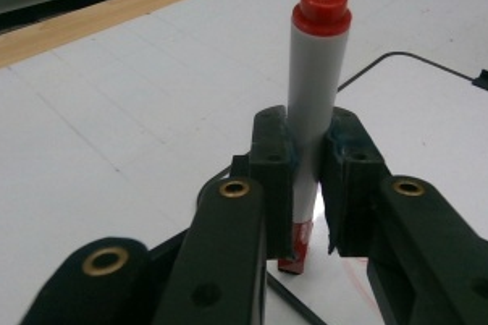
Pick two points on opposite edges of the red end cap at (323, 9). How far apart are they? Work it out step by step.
Real span: about 1.2 cm
Edges: (294, 9), (346, 9)
Span in the image = 346 - 294 = 52 px
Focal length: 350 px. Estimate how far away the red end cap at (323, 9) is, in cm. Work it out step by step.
Distance from the camera = focal length * real span / span in the image = 350 * 1.2 / 52 = 8.1 cm
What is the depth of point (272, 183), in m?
0.08
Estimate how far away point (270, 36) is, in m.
0.29
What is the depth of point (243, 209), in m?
0.07
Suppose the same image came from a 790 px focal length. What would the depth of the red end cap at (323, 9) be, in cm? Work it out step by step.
Distance from the camera = focal length * real span / span in the image = 790 * 1.2 / 52 = 18.2 cm
